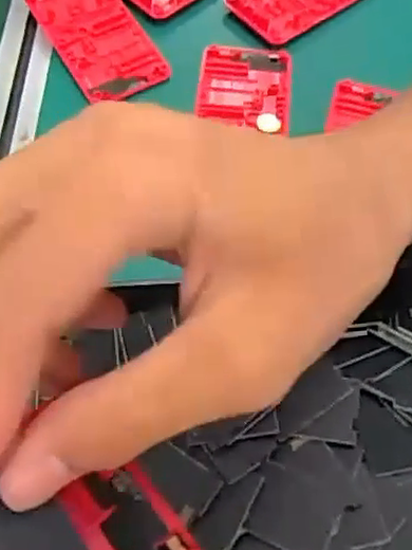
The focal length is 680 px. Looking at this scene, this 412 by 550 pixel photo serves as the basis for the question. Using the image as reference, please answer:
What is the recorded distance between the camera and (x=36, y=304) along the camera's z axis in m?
0.140

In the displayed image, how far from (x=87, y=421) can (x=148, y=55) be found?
352 millimetres

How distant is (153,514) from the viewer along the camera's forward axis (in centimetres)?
18.8

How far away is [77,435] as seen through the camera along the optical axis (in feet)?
0.524

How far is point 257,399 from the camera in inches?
6.61

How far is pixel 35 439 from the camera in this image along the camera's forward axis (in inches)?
6.19

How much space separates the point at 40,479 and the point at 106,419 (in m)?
0.019

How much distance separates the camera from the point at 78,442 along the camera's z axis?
0.525 feet

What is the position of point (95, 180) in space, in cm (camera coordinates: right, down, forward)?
(-2.4, -2.1, 14.4)

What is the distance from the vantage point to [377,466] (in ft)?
1.048

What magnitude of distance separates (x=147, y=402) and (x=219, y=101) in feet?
1.047

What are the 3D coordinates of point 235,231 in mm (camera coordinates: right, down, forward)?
(6, -10, 154)

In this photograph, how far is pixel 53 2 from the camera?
0.479 metres

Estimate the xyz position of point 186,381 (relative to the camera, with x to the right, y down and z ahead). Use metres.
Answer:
(-0.005, 0.024, 0.162)

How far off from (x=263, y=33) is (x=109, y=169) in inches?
14.35

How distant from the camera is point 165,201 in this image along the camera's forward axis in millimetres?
145
